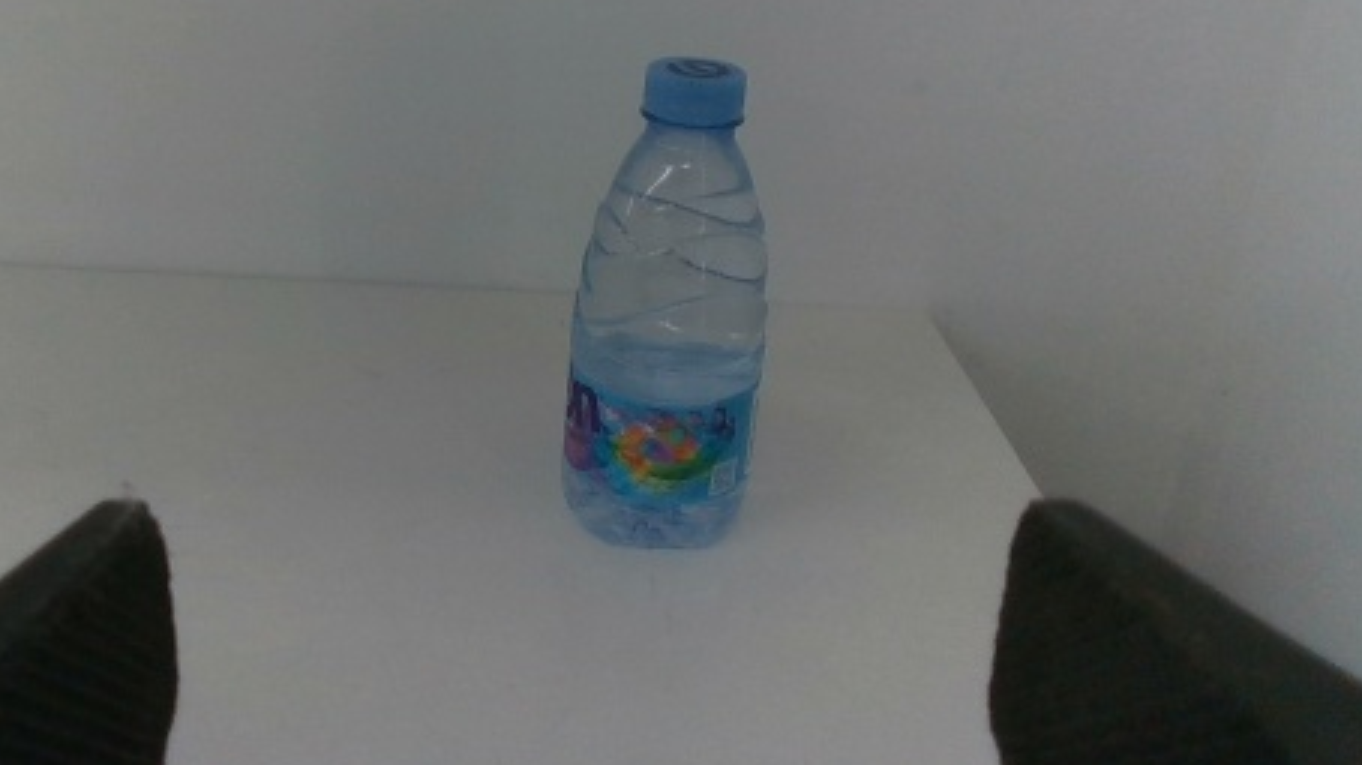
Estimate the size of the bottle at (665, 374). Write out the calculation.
Actual span ≈ 16.4 cm
Edge pixels: (650, 543), (693, 62)
Span in the image = √((693 − 650)² + (543 − 62)²) = 483 px
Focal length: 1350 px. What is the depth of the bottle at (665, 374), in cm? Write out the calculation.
Depth = focal length × actual span / span in the image = 1350 × 16.4 / 483 = 45.8 cm
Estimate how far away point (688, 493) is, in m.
0.453
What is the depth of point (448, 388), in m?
0.582
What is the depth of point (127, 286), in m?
0.644
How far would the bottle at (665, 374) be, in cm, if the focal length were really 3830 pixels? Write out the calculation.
Depth = focal length × actual span / span in the image = 3830 × 16.4 / 483 = 130.0 cm
